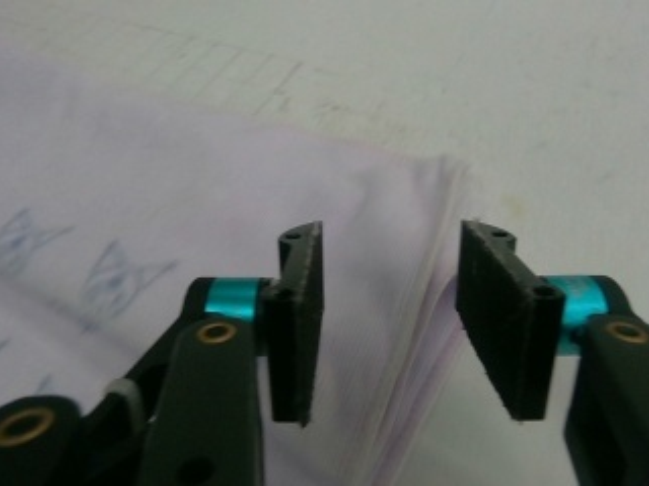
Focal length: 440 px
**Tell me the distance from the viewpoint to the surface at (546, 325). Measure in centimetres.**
It's 6.8cm away.

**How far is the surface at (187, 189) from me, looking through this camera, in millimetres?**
Estimated at 190mm.

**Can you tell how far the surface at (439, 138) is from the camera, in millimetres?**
180mm.

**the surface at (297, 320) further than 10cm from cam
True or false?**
False.

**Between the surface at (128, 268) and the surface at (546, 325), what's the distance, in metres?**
Straight line: 0.152m.

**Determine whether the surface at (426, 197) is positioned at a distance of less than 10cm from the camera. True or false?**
False.

